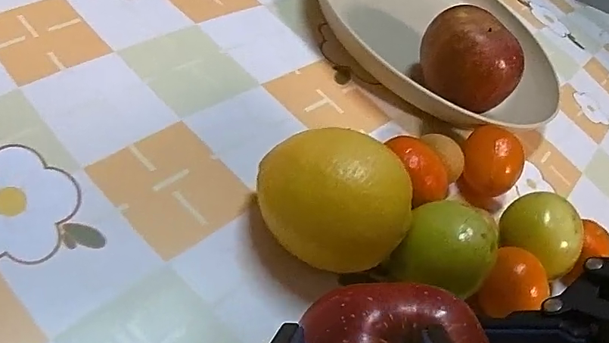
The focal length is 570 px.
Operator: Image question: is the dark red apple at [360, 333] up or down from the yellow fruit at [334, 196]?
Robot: Down.
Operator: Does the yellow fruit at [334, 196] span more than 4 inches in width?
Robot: No.
